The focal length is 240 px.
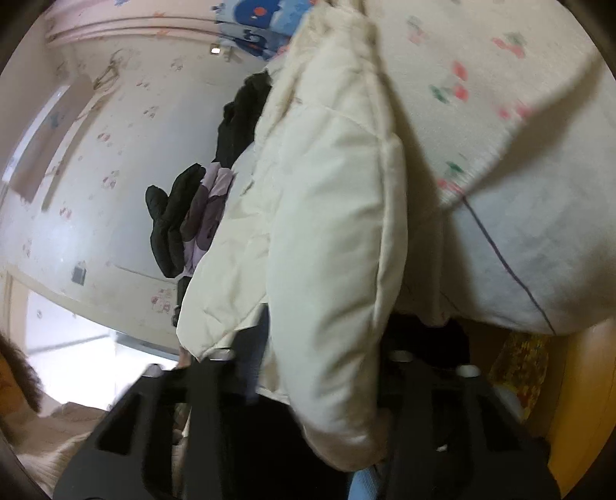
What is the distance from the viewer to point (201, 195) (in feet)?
2.576

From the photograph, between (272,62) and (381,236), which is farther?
(272,62)

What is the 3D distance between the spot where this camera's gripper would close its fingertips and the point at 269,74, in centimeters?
125.0

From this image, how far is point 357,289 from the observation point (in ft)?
0.247

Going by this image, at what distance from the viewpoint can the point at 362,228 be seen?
0.251ft

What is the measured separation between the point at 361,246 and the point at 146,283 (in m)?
1.309

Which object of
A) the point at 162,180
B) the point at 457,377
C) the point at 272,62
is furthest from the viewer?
the point at 162,180

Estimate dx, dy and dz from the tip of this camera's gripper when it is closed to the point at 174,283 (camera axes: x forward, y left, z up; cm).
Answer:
(97.0, 69.7, -13.5)

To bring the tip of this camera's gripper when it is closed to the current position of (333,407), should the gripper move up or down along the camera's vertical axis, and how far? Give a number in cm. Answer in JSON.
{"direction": "down", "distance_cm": 1.8}

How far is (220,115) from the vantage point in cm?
132.7

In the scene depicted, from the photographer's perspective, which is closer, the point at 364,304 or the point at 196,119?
the point at 364,304

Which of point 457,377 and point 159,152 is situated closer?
point 457,377

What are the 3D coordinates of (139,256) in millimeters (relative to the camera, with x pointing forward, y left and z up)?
(1042, 894, -31)

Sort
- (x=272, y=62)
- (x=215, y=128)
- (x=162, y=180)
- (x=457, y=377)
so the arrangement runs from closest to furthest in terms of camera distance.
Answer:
(x=457, y=377) → (x=272, y=62) → (x=162, y=180) → (x=215, y=128)

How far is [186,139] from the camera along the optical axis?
1.217 metres

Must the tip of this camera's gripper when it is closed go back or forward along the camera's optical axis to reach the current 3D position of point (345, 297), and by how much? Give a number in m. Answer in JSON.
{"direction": "back", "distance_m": 0.054}

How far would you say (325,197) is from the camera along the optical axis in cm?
8.3

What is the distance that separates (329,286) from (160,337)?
1.316 m

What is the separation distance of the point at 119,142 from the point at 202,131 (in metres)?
0.575

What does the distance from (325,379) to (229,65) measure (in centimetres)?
178.2

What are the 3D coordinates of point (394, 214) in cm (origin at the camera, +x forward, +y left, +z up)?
(7.6, -3.0, 1.2)

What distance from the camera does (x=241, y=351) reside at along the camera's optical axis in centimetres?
8.4

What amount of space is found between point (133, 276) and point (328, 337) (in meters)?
1.330

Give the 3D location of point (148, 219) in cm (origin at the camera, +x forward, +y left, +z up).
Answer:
(108.2, 86.5, 17.3)

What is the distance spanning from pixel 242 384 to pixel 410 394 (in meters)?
0.056

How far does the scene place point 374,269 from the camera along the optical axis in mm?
76

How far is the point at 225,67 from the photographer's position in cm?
118.9
